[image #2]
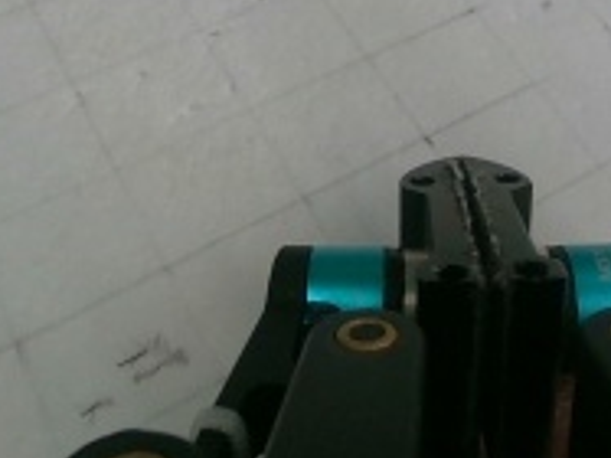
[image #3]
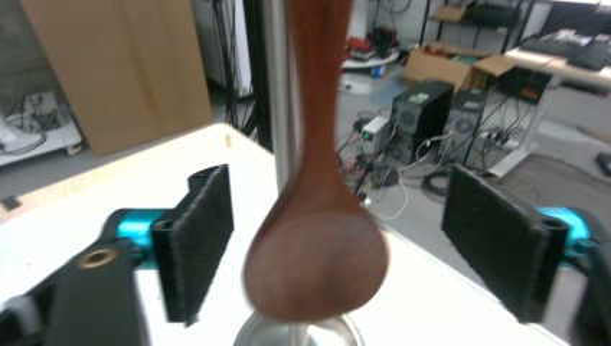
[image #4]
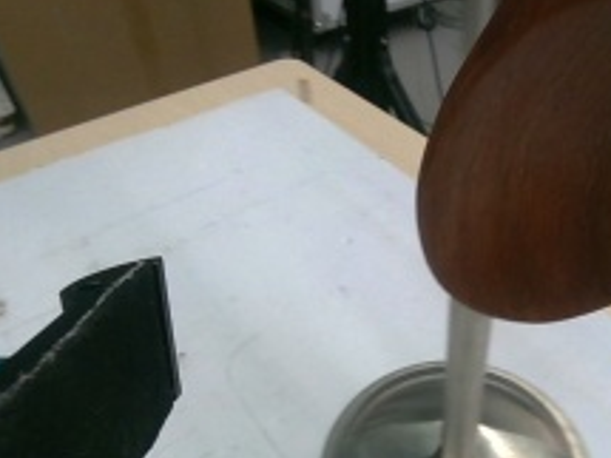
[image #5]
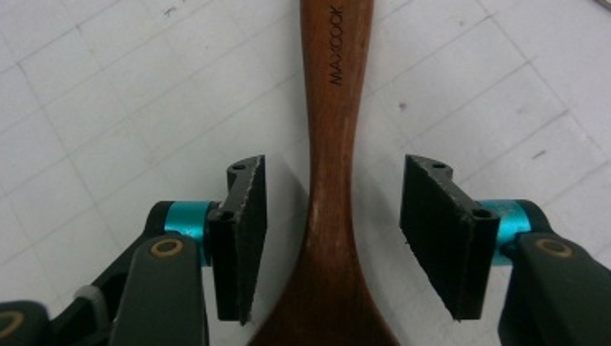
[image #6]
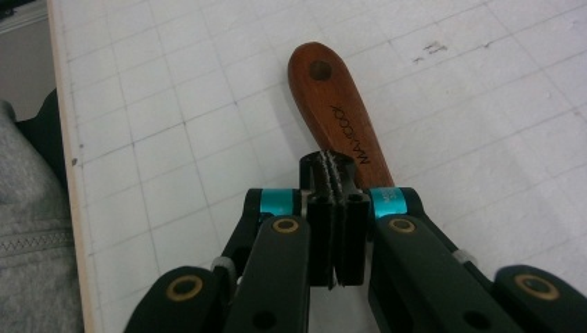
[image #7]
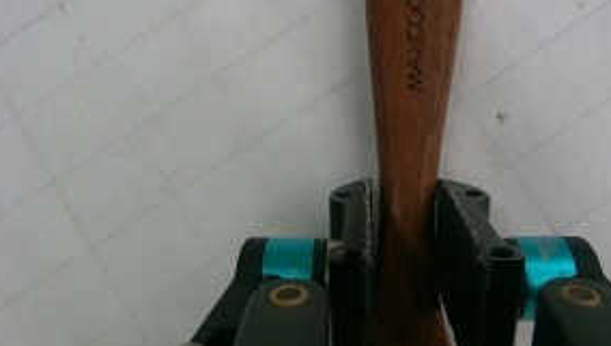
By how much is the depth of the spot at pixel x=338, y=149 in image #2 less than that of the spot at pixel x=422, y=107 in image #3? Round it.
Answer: 142 cm
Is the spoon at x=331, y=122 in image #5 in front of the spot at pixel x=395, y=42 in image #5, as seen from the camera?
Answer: yes
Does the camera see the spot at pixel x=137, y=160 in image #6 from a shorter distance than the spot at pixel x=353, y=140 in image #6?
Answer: no
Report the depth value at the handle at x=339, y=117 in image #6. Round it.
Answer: 10 cm
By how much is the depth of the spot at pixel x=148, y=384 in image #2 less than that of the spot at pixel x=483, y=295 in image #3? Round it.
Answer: 29 cm
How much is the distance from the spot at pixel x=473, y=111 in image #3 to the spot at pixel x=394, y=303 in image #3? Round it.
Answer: 141 cm
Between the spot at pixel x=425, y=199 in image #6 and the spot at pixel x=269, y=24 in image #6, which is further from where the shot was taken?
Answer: the spot at pixel x=269, y=24 in image #6
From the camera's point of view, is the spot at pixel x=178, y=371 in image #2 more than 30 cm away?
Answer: no
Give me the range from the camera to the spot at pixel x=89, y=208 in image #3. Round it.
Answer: 53 cm
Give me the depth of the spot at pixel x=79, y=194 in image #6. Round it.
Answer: 12 cm
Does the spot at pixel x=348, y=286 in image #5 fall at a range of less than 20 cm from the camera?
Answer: yes
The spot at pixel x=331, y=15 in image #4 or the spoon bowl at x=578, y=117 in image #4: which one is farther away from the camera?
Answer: the spot at pixel x=331, y=15 in image #4
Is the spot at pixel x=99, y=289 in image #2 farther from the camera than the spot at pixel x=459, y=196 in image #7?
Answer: yes
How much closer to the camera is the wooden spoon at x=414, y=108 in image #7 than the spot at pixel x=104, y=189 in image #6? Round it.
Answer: 3 cm
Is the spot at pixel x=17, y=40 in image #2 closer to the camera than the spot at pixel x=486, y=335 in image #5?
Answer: no
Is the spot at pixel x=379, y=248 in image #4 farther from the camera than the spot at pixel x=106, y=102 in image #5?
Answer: yes
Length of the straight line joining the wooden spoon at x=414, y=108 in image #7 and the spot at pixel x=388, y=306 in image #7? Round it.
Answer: 4 cm
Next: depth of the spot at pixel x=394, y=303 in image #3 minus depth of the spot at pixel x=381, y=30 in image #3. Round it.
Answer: -278 cm
